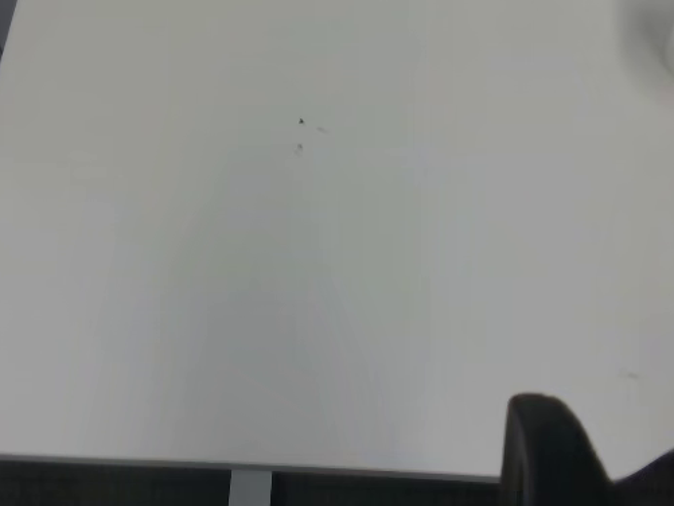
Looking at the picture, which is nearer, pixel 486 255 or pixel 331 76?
pixel 486 255

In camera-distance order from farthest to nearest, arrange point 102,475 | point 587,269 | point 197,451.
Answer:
point 102,475
point 587,269
point 197,451

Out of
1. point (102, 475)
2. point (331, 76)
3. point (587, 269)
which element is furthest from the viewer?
point (102, 475)

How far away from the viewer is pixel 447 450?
45.9 centimetres

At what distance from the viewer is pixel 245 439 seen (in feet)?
1.51

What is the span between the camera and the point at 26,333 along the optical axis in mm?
492

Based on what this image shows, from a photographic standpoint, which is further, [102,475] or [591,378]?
[102,475]

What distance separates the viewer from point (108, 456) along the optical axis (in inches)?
18.07

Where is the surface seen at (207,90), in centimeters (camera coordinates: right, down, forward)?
(-9.0, -11.3, 57.4)

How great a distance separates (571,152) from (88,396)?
341mm

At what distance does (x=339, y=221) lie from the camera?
525 millimetres

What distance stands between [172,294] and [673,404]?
0.978 feet

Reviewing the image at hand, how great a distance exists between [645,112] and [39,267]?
40.8 centimetres

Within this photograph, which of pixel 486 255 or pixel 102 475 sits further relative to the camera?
pixel 102 475

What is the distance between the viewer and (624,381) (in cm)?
47.7

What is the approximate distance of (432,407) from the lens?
47.0 cm

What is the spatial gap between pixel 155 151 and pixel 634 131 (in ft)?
1.05

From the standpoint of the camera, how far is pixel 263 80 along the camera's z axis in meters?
0.58

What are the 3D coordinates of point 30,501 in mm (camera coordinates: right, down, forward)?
(-473, 384, 1270)

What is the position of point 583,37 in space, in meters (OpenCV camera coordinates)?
(0.174, -0.153, 0.592)

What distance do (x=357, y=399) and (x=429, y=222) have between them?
125 millimetres

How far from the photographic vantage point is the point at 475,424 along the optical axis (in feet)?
1.53

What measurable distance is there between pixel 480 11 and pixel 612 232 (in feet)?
0.64
